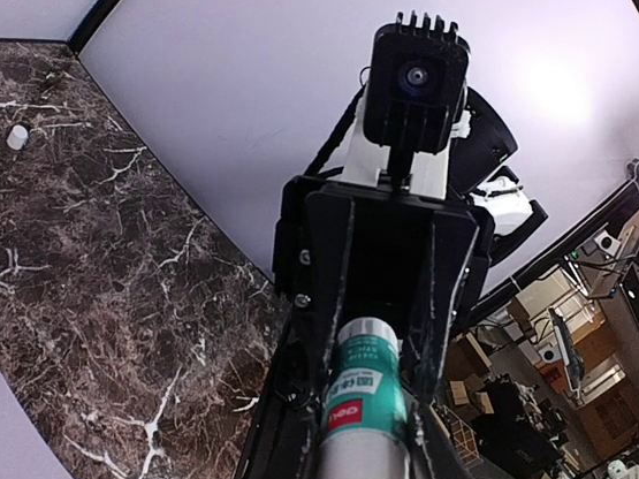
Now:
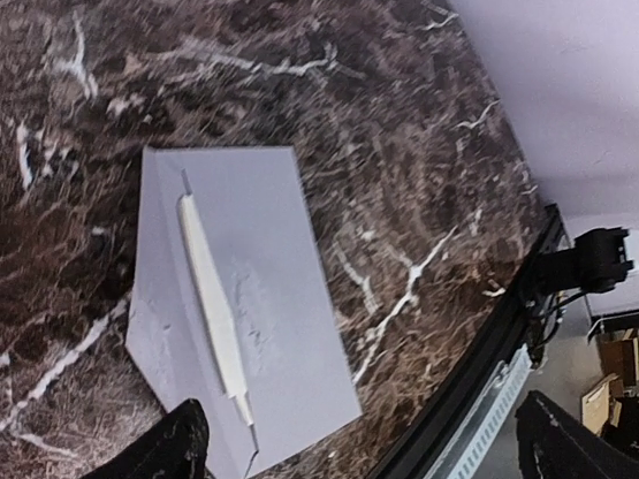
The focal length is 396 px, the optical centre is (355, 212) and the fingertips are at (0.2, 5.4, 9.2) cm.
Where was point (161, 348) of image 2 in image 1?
out of view
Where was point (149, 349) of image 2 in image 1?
out of view
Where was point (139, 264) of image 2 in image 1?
out of view
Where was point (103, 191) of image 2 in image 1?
out of view
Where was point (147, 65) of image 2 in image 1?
out of view
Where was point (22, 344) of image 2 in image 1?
out of view
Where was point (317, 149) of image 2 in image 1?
[21, 359]
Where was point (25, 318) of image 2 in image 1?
out of view
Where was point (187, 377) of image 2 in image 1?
out of view
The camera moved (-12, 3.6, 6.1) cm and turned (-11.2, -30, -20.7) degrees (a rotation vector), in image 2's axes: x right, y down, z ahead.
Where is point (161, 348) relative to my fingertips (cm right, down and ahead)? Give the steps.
Same point in image 1: out of view, so can't triangulate
Depth ≈ 18.2 cm
Right of the camera ≈ -10.1 cm
Down from the camera ≈ 7.1 cm
Offset = (right, down, depth) - fingertips = (-10.1, 7.1, 18.2) - (0.2, 5.4, 9.2) = (-10.3, 1.7, 9.0) cm
Is that point where the fingertips would close? no
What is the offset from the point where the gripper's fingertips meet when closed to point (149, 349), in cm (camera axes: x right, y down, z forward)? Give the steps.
Same point in image 1: out of view, so can't triangulate
Depth ≈ 17.1 cm
Right of the camera ≈ -10.3 cm
Down from the camera ≈ 6.8 cm
Offset = (right, down, depth) - fingertips = (-10.3, 6.8, 17.1) - (0.2, 5.4, 9.2) = (-10.5, 1.4, 7.9) cm
Is that point where the fingertips would close? no
